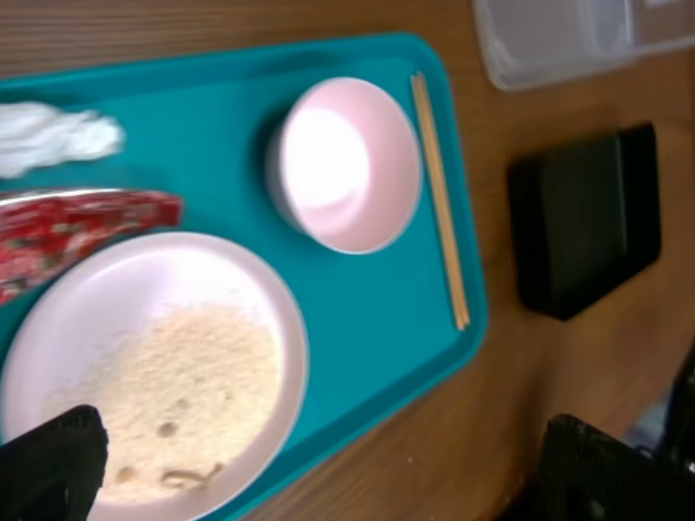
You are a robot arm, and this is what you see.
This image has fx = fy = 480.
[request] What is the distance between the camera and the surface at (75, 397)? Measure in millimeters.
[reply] Approx. 261mm.
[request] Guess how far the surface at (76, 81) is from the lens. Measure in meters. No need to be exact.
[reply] Approx. 0.25m.
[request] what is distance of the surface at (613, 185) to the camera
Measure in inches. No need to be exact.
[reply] Approx. 26in.
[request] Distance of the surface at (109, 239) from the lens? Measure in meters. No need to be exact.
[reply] Approx. 0.26m.
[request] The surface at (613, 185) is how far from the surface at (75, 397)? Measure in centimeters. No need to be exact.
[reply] Approx. 66cm.
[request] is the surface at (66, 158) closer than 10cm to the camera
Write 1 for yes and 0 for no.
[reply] 0
